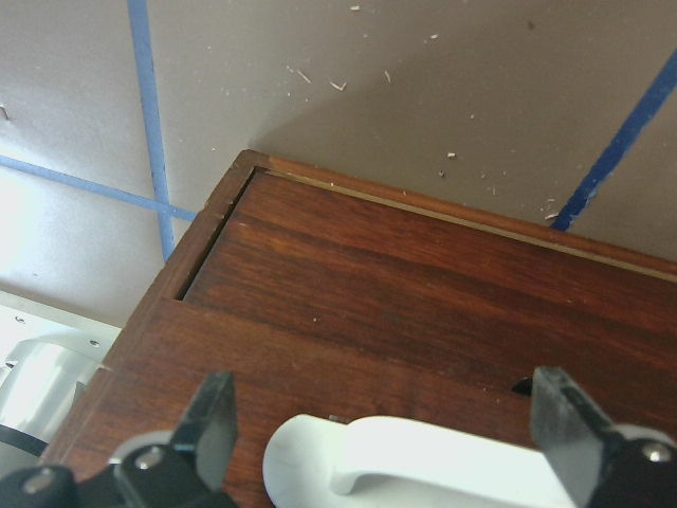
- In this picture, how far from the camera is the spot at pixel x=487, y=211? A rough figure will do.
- ~27cm
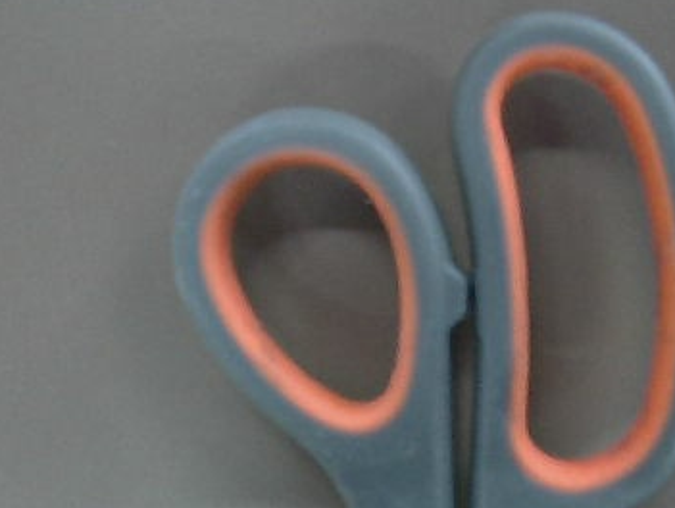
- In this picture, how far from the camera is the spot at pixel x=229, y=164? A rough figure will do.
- ~14cm
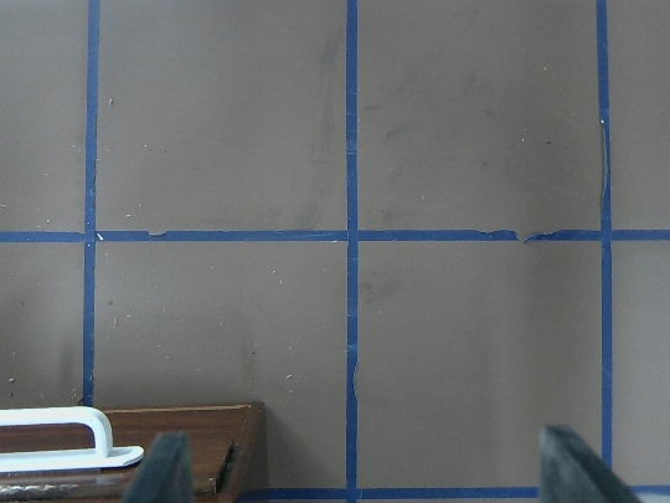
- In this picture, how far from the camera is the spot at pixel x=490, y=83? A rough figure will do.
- ~54cm
